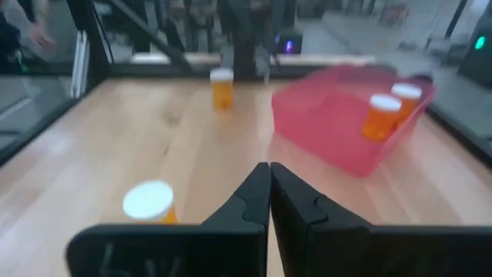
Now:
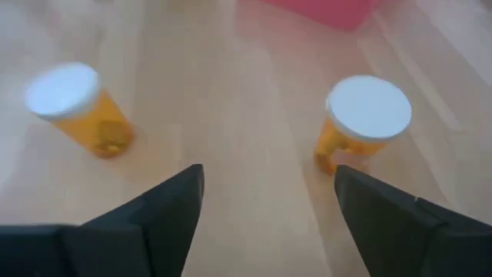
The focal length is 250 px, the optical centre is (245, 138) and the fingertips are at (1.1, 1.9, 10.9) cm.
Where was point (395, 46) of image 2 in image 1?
[398, 196]
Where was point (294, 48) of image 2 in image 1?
[313, 184]
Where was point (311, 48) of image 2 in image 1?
[328, 186]
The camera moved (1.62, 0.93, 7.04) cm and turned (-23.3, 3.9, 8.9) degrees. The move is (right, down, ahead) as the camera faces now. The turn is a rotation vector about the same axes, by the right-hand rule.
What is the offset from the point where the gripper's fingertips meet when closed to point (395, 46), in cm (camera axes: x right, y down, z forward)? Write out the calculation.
Same point in image 1: (398, 196)
Lens distortion: small, but the point shifts too little to triangulate reliably
Depth ≈ 26.6 cm
Right of the camera ≈ 16.2 cm
Down from the camera ≈ -9.9 cm
From the fingertips = (right, down, depth) - fingertips = (16.2, -9.9, 26.6) - (1.1, 1.9, 10.9) = (15.1, -11.8, 15.7) cm
Would the fingertips close on that exact spot? no
